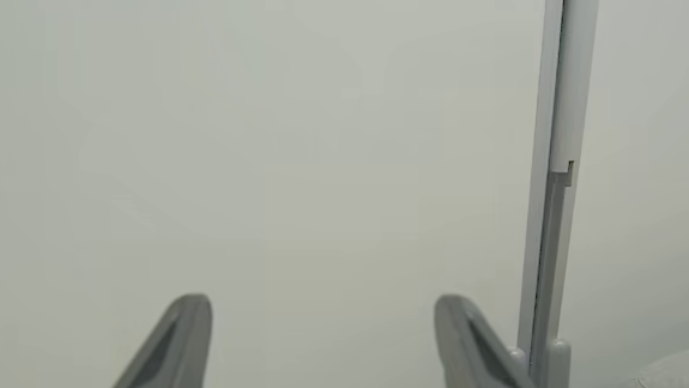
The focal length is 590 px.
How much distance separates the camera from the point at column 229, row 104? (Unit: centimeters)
62.4 centimeters
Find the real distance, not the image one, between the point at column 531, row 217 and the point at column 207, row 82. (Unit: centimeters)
46.0 centimeters
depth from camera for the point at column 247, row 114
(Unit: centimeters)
63.2 centimeters
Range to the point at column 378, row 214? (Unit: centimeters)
71.1 centimeters
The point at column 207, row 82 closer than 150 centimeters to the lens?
yep
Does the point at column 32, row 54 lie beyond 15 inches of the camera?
yep
